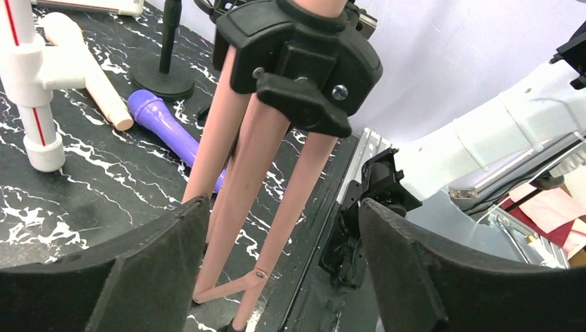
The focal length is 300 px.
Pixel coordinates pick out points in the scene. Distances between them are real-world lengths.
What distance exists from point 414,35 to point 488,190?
1.205 feet

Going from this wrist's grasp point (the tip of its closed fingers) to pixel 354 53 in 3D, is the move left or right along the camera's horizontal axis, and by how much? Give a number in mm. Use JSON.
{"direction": "right", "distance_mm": 25}

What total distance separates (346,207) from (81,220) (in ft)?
1.219

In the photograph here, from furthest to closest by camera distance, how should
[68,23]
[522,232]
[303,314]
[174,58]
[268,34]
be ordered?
1. [522,232]
2. [174,58]
3. [68,23]
4. [303,314]
5. [268,34]

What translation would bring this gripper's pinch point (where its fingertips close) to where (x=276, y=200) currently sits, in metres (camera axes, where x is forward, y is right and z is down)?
(0.323, -0.016, 0.032)

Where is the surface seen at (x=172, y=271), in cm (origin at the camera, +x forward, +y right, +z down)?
(10.6, -4.1, 3.7)

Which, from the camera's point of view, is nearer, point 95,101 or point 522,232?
point 95,101

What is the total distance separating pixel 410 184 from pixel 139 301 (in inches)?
13.62

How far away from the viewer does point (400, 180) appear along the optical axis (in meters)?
0.373

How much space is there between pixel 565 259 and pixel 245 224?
0.775 meters

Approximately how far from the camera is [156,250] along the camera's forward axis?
0.306ft

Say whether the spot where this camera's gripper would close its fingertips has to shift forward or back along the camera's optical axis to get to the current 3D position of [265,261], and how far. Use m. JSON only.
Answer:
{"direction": "forward", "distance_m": 0.054}

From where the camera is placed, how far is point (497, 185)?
62.4 centimetres

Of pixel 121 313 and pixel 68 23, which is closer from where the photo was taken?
pixel 121 313

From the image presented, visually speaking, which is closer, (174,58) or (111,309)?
(111,309)

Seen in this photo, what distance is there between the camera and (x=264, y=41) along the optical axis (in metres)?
0.097

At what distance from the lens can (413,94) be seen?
61.0cm

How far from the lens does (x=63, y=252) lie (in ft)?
1.021

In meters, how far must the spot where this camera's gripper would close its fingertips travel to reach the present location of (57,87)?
0.260

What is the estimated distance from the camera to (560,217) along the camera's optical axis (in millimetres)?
2047

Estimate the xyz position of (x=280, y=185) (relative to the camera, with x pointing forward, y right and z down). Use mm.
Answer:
(494, -11, 28)

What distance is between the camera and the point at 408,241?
0.093 metres

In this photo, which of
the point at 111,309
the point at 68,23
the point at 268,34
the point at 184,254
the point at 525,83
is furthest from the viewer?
the point at 68,23

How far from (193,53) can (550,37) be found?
0.638 metres

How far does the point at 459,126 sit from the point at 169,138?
375 millimetres

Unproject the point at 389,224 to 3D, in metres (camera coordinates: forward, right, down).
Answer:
(0.110, 0.037, 0.020)

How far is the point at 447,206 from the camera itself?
0.651 meters
